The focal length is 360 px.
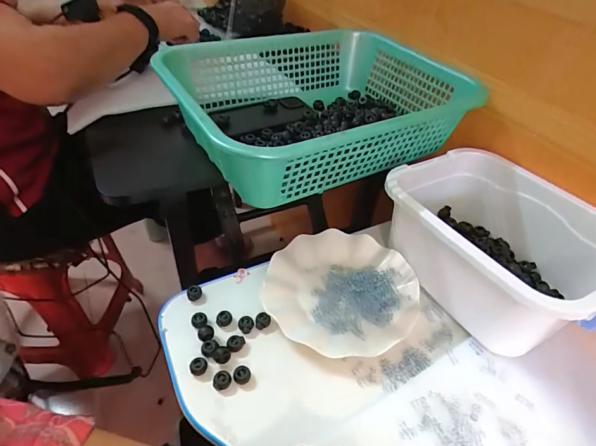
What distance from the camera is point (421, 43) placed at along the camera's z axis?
59.8 cm

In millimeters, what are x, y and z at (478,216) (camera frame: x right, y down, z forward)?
(270, -10, 541)

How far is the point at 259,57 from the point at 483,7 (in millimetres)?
364

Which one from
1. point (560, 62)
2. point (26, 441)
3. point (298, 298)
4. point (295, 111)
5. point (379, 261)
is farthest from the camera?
point (560, 62)

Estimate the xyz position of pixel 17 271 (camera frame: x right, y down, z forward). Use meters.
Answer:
(-0.552, 0.096, 0.708)

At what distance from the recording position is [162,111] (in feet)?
1.806

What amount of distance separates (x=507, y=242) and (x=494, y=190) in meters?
0.078

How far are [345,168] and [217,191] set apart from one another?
0.788 ft

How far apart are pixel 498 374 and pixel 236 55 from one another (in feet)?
1.756

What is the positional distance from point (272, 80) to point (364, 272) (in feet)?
1.155

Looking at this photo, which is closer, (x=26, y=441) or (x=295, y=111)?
(x=26, y=441)

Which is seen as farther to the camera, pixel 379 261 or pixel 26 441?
pixel 379 261

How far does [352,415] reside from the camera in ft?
1.161

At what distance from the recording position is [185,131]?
0.538m

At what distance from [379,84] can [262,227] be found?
0.895 metres

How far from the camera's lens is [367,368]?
1.279 ft

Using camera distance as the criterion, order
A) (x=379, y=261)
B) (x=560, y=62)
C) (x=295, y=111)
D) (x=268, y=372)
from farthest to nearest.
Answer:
(x=560, y=62) → (x=295, y=111) → (x=379, y=261) → (x=268, y=372)

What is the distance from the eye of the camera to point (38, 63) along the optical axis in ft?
1.482

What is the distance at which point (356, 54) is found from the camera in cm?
62.6

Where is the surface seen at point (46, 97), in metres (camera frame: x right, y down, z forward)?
(-0.328, -0.164, 0.470)

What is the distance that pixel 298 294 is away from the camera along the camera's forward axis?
0.447 m

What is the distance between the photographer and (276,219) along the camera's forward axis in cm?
141.9

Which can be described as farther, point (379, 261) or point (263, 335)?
point (379, 261)
